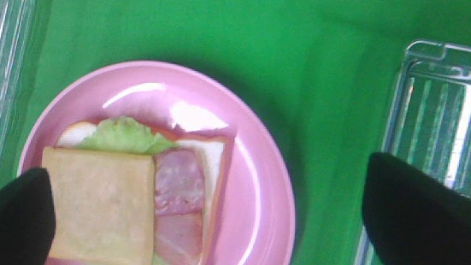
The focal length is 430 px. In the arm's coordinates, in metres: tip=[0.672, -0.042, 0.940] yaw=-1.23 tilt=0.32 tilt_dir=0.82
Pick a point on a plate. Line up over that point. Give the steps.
Plate: at (170, 96)
Where the gripper would land: (233, 105)
Error right in the picture ≈ -0.050 m
Error up in the picture ≈ 0.002 m
Picture right, in the arm's axes = (cos(yaw), sin(yaw)) = (cos(-1.23), sin(-1.23)) = (0.334, -0.942)
Picture up, in the arm's axes = (-sin(yaw), cos(yaw)) = (0.942, 0.334)
Move = error right · picture right + error up · picture up = -0.050 · (0.334, -0.942) + 0.002 · (0.942, 0.334) = (-0.015, 0.048) m
New position = tip + move = (0.672, -0.042) + (-0.015, 0.048) = (0.657, 0.006) m
Distance to move = √((-0.015)² + 0.048²) = 0.050 m
Already lined up (within 0.02 m)? 0.050 ≥ 0.02, so no
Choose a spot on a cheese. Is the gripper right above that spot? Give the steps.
Cheese: at (102, 189)
Where the gripper would land: (233, 105)
Error right in the picture ≈ -0.095 m
Error up in the picture ≈ -0.064 m
Picture right, in the arm's axes = (cos(yaw), sin(yaw)) = (cos(-1.23), sin(-1.23)) = (0.334, -0.942)
Picture up, in the arm's axes = (-sin(yaw), cos(yaw)) = (0.942, 0.334)
Move = error right · picture right + error up · picture up = -0.095 · (0.334, -0.942) + (-0.064) · (0.942, 0.334) = (-0.092, 0.068) m
New position = tip + move = (0.672, -0.042) + (-0.092, 0.068) = (0.580, 0.026) m
Distance to move = √((-0.092)² + 0.068²) = 0.114 m
Lined up (within 0.02 m)? 0.114 ≥ 0.02, so no
